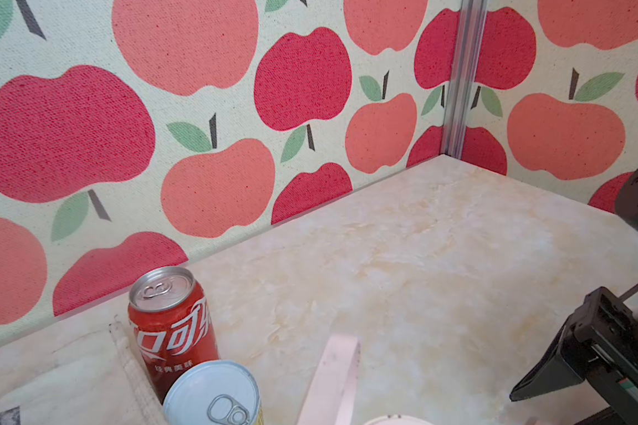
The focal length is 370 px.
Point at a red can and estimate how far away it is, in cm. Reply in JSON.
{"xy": [169, 306], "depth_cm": 29.6}
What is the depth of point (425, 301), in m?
0.447
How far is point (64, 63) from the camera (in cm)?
40.4
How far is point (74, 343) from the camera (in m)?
0.372
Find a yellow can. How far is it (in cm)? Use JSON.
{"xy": [213, 409], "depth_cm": 28.1}
